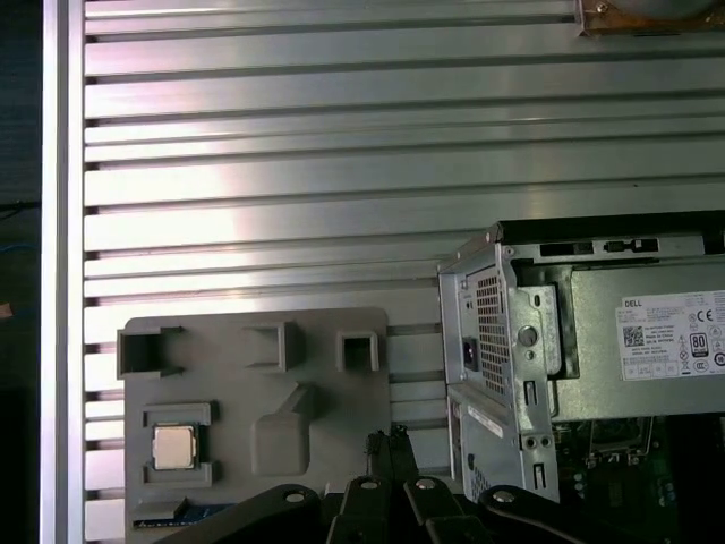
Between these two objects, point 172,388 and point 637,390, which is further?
point 172,388

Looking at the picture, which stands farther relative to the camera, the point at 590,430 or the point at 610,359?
the point at 590,430

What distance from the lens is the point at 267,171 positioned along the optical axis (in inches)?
15.58

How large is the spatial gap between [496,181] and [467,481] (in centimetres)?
24.9

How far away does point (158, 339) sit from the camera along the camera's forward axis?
374 mm

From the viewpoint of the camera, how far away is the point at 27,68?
4.271 feet

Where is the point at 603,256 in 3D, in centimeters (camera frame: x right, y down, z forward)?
(12.0, -1.0, 22.2)

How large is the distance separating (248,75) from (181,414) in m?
0.302

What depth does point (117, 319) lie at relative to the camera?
0.381 metres

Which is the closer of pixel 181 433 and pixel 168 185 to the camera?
pixel 181 433

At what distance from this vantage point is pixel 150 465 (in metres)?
0.355

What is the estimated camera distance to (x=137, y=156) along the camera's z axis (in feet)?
1.298

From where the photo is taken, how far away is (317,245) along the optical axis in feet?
1.282

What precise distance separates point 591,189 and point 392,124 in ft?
0.620

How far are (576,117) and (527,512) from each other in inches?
15.76

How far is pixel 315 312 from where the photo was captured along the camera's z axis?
1.242 ft

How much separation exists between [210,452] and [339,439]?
0.106 m

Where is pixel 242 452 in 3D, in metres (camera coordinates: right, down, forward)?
(-0.098, 0.143, 0.365)

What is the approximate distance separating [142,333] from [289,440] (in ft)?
0.563

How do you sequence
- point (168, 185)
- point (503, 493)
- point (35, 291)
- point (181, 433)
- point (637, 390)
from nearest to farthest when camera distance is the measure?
point (503, 493), point (637, 390), point (181, 433), point (168, 185), point (35, 291)

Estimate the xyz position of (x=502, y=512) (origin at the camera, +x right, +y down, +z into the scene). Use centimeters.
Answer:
(3.1, 5.3, 9.9)

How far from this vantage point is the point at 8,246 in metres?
1.246

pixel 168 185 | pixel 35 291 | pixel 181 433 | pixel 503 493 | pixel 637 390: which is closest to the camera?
pixel 503 493
